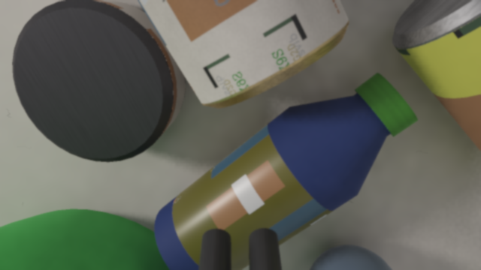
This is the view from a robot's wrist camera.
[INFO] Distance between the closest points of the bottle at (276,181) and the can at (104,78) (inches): 1.3 inches
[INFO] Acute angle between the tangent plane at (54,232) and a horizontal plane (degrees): 74°
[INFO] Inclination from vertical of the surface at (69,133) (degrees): 90°
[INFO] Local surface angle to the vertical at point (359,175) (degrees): 47°
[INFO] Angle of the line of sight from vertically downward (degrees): 21°
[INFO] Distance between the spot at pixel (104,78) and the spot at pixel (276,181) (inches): 3.9 inches
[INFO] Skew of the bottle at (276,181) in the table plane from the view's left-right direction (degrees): 42°
